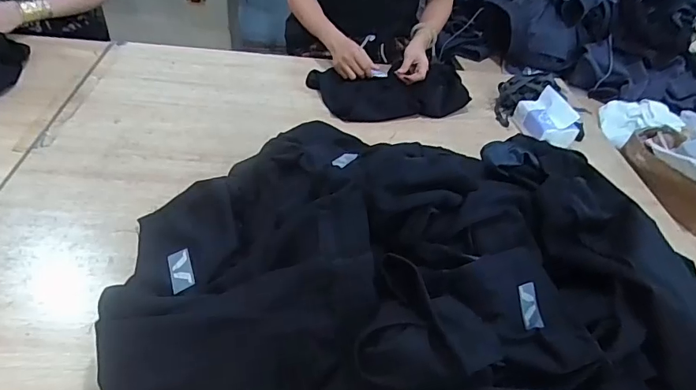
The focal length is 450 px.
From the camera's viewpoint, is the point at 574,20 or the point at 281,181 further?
the point at 574,20

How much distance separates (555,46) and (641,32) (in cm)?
21.2

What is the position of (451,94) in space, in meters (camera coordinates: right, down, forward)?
(0.241, -0.235, 1.053)

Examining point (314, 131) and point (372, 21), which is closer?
point (314, 131)

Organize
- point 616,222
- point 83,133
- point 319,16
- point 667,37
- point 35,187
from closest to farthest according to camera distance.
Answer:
point 616,222, point 35,187, point 83,133, point 319,16, point 667,37

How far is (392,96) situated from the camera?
1.028 metres

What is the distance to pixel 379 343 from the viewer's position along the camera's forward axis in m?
0.449

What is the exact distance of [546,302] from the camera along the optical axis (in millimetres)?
534

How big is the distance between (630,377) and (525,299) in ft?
0.458

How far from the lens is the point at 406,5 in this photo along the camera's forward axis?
1.284 meters

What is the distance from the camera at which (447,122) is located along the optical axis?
3.320 ft

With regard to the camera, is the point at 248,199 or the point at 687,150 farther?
the point at 687,150

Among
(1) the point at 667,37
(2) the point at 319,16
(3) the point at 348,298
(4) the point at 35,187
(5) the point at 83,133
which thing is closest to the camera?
(3) the point at 348,298

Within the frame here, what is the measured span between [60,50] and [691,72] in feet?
5.303

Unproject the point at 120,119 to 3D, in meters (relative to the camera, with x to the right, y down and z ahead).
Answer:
(-0.450, -0.150, 0.897)

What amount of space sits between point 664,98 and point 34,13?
5.222ft

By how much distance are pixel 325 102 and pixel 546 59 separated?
0.707 m

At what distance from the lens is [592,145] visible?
104.0cm

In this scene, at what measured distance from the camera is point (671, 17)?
1296mm

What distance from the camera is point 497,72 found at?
124.7 centimetres

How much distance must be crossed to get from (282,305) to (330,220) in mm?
105

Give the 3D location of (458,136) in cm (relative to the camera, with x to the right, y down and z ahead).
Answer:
(23.8, -12.5, 97.0)

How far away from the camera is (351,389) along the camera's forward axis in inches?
18.03
